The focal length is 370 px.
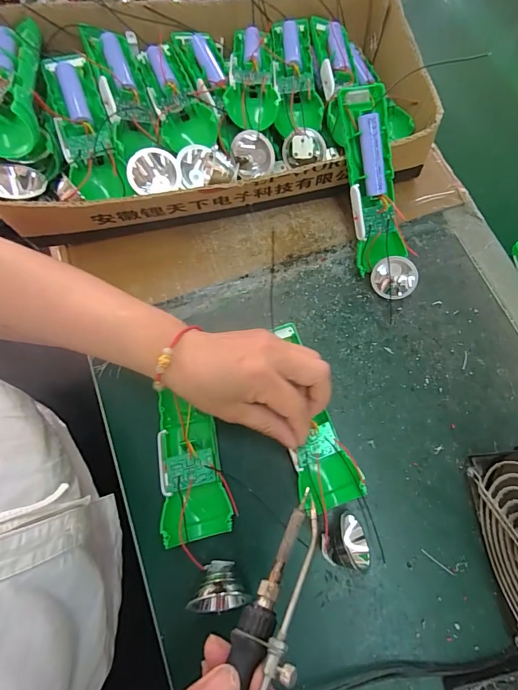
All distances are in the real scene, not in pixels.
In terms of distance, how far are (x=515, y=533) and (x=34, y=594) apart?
0.960 feet

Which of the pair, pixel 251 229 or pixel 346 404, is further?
pixel 251 229

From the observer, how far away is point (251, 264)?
0.38 meters

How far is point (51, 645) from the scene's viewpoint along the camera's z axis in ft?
0.75

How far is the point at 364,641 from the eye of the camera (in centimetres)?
27.0

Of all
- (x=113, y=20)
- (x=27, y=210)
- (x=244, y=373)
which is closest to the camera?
(x=244, y=373)

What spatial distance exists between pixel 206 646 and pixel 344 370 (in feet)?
0.72

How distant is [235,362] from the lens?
0.830ft

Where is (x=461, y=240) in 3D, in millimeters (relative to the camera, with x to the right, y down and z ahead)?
(223, -113, 359)

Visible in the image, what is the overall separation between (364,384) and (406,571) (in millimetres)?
154

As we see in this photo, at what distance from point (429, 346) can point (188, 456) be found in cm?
23.7

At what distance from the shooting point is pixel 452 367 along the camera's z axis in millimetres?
322

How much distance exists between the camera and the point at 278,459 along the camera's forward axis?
32.4 cm

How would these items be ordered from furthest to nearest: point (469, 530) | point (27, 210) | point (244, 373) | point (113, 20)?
point (113, 20) → point (27, 210) → point (469, 530) → point (244, 373)

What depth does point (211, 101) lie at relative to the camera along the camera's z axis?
351 mm

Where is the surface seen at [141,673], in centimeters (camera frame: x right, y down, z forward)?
(-7.6, 23.1, 28.0)

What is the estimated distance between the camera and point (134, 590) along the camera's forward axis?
325 millimetres

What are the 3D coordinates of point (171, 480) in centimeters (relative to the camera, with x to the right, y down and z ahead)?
(-6.0, 10.4, 29.9)

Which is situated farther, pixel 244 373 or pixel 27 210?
pixel 27 210

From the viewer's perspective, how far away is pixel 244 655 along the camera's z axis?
190 millimetres

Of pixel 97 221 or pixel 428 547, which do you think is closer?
pixel 428 547

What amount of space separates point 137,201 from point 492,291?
34.6 cm

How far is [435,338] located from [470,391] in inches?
2.37
